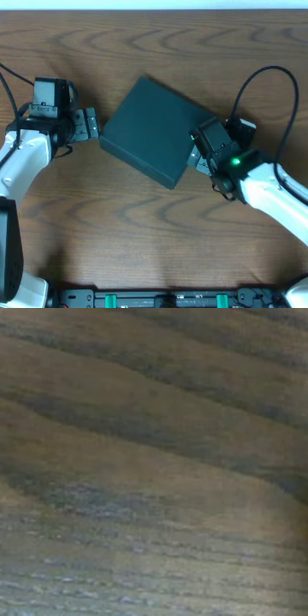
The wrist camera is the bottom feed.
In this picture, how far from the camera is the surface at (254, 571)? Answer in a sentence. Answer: The picture puts the surface at (254, 571) at a depth of 16.0 cm.
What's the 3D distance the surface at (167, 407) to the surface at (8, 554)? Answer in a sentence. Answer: The distance separating the surface at (167, 407) and the surface at (8, 554) is roughly 5.1 cm.
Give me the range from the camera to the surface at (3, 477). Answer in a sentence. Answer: The surface at (3, 477) sits 14.5 cm from the camera.
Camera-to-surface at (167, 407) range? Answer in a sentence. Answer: In camera coordinates, the surface at (167, 407) has a depth of 15.5 cm.
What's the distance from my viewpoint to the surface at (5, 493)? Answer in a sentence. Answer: By my estimate, the surface at (5, 493) is 14.6 cm from the camera.
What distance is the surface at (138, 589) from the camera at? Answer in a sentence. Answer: The picture puts the surface at (138, 589) at a depth of 15.3 cm.
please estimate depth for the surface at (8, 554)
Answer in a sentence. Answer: The estimated depth of the surface at (8, 554) from the camera is 14.6 cm.
